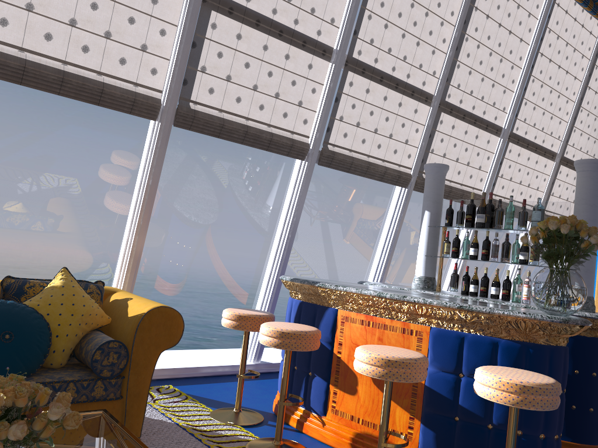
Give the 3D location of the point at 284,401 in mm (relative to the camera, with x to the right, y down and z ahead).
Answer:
(-158, 1067, 3219)

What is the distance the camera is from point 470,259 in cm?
423

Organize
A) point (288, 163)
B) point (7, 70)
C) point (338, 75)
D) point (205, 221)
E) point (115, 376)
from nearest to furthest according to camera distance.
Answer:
point (115, 376) → point (7, 70) → point (338, 75) → point (205, 221) → point (288, 163)

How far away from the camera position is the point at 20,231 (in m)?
21.8

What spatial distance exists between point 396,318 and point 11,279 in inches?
92.2

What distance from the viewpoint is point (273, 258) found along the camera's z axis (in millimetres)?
5217

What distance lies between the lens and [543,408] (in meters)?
2.32

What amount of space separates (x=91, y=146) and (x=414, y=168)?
20831 millimetres

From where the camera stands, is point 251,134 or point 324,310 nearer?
point 324,310

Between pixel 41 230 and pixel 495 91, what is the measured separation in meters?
21.0

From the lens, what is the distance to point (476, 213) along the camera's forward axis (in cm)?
440

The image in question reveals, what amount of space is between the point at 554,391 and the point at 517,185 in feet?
18.0

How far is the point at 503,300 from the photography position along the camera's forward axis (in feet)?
13.3

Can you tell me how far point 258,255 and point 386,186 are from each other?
810cm

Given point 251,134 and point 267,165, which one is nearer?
point 251,134

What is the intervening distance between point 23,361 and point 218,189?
2311 centimetres

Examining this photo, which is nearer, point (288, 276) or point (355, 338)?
point (355, 338)

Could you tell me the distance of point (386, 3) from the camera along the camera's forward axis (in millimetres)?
5074

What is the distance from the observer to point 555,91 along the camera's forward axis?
726 centimetres

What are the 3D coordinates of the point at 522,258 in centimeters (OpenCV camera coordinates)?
(163, 22, 396)

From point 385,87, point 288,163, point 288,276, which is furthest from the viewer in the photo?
point 288,163

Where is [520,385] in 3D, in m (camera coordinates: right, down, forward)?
(0.94, 0.70, 2.33)

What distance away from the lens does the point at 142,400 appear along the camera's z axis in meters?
3.02
